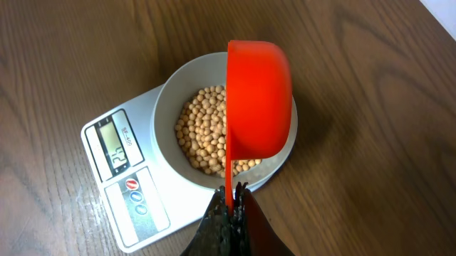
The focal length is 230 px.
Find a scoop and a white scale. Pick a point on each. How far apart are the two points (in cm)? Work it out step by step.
Scoop: pixel (258, 77), depth ≈ 9.2 cm
White scale: pixel (154, 202), depth ≈ 23.9 cm
Offset across the image ≈ 13.2 cm
Depth offset = 23.9 - 9.2 = 14.7 cm
Total distance = sqrt(offset across the image^2 + depth offset^2) = sqrt(13.2^2 + 14.7^2) = 19.8 cm
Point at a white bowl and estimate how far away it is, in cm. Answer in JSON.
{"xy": [201, 74], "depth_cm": 21.8}
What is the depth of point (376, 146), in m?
0.263
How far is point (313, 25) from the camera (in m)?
0.302
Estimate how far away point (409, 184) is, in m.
0.252
